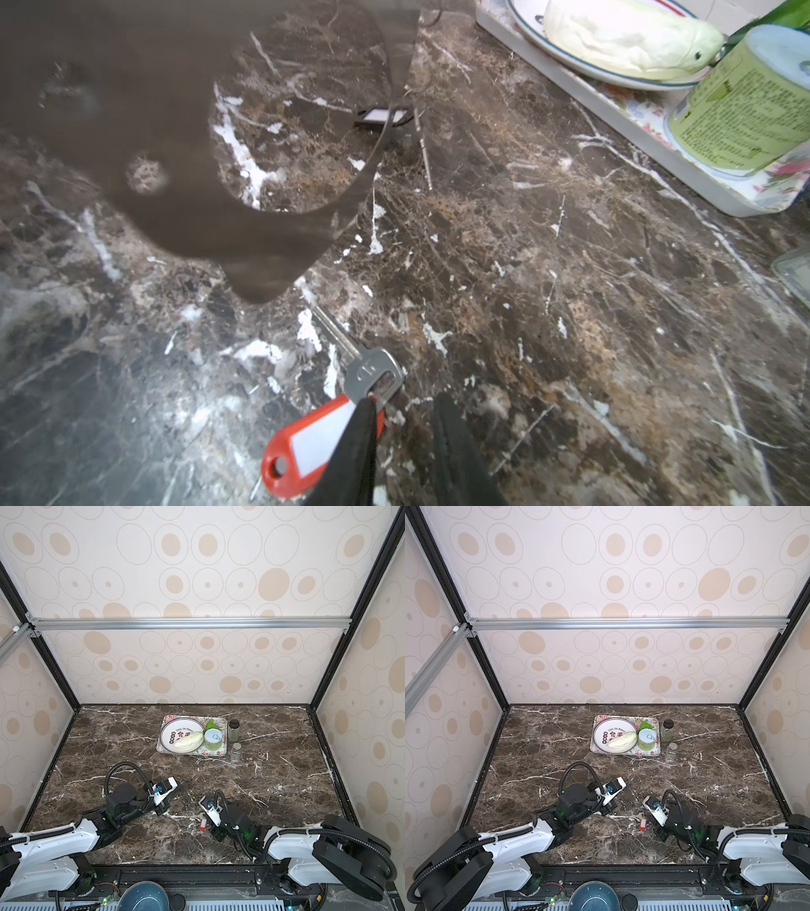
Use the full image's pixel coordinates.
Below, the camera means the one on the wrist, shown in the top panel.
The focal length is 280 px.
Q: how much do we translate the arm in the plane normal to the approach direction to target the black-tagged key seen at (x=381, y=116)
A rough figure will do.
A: Left by 14 mm, up by 76 mm
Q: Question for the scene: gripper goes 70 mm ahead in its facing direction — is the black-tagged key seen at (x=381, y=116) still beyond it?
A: Yep
